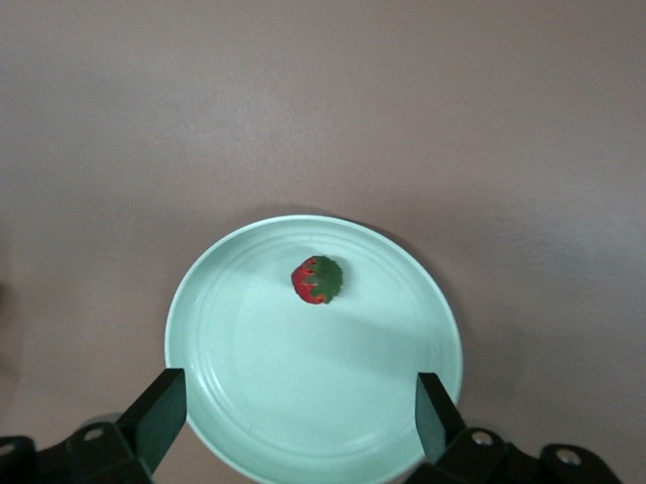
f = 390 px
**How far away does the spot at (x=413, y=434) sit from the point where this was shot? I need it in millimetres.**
From where the picture was taken, the spot at (x=413, y=434) is about 267 mm away.

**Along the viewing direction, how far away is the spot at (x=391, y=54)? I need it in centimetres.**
The spot at (x=391, y=54) appears at a camera distance of 24 cm.

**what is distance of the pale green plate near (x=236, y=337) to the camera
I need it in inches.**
The z-distance from the camera to the pale green plate near (x=236, y=337) is 11 in.

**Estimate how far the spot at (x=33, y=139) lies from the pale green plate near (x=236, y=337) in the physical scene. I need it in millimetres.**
In the real scene, the pale green plate near (x=236, y=337) and the spot at (x=33, y=139) are separated by 206 mm, point to point.

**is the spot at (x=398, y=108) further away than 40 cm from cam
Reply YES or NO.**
NO

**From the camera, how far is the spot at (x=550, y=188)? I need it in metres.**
Seen from the camera, the spot at (x=550, y=188) lies at a depth of 0.25 m.

